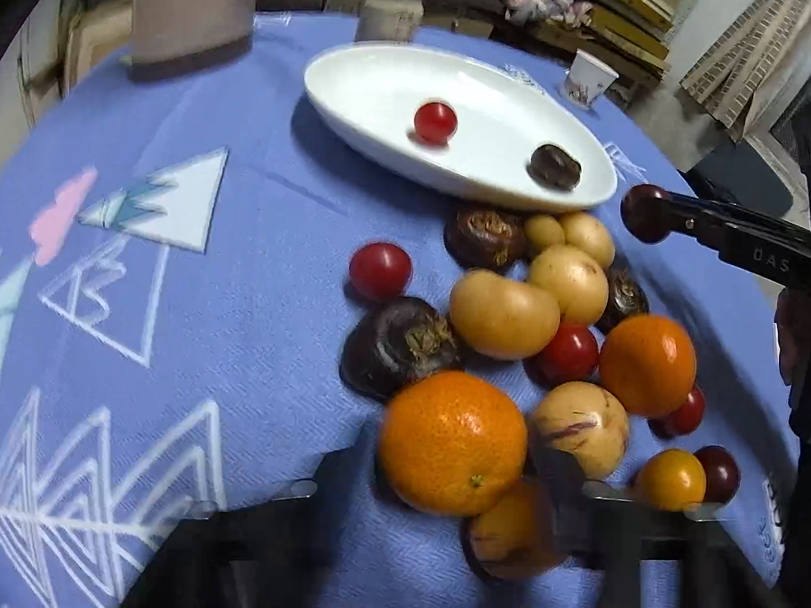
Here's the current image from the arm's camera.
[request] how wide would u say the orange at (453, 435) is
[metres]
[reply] approximately 0.044 m
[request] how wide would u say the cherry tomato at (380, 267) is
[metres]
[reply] approximately 0.026 m
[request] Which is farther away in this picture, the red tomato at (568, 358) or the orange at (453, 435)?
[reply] the red tomato
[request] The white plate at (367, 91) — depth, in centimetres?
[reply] approximately 23.7 cm
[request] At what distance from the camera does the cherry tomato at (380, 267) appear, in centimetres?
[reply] approximately 13.8 cm
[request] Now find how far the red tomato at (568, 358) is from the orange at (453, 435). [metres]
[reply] approximately 0.074 m
